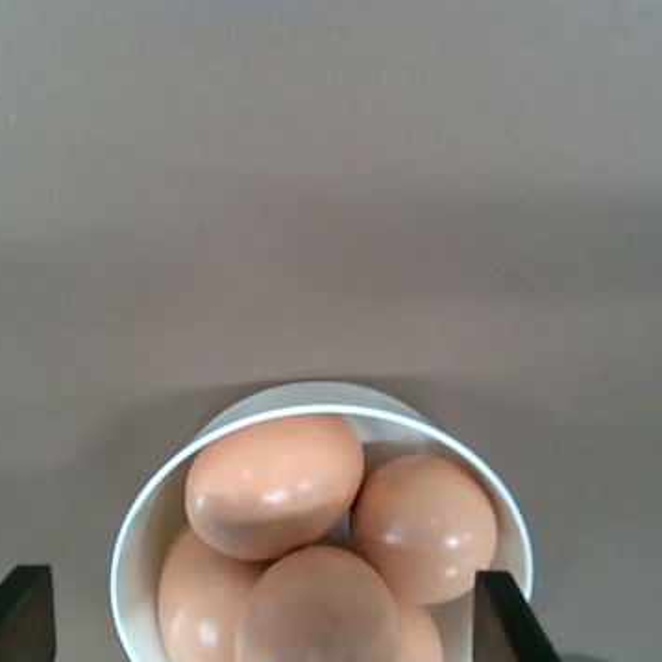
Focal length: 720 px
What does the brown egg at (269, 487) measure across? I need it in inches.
1.5in
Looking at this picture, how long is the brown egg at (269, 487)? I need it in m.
0.054m
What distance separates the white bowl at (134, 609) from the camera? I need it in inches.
8.3in
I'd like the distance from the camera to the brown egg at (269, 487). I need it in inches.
7.8in
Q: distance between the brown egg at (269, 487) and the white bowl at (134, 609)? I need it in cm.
5.9cm
